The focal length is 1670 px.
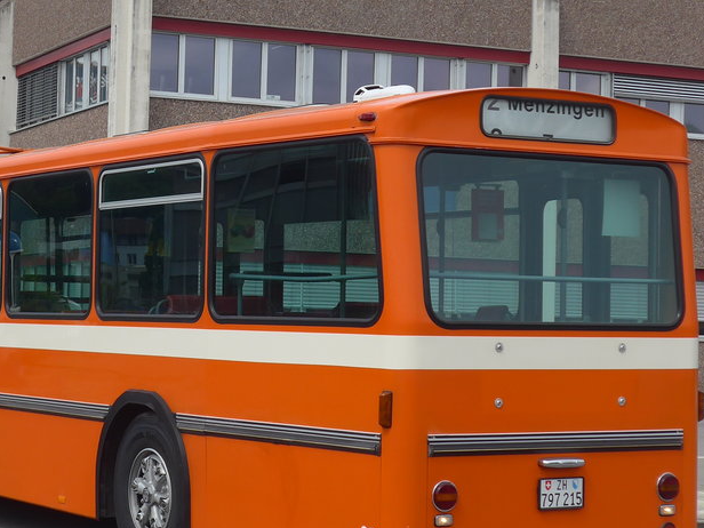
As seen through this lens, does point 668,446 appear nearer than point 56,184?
Yes

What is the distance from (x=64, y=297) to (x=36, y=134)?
24697 millimetres

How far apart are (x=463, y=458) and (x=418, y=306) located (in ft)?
2.64

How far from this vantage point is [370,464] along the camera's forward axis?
8407mm

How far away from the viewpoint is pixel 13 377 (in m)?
11.7

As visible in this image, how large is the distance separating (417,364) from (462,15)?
26.8m

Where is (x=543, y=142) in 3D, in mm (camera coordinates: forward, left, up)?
(9090, -1030, 657)

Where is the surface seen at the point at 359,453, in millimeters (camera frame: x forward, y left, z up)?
(8473, -37, -958)

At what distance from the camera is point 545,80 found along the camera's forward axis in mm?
35152

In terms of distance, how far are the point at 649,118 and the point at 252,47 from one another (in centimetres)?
2341

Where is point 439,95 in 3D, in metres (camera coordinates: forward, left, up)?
(8.64, -0.45, 0.87)

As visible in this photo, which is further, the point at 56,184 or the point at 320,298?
the point at 56,184

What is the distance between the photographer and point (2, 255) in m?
12.0

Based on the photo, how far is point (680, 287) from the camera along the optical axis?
31.4 ft

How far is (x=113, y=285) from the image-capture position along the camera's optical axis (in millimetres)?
10511

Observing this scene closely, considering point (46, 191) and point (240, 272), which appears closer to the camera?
point (240, 272)

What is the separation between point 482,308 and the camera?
28.6 feet

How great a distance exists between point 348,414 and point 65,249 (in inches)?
129

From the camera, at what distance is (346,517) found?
8.52 m

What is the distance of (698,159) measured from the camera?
121 feet

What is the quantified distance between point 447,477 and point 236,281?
1.77 meters
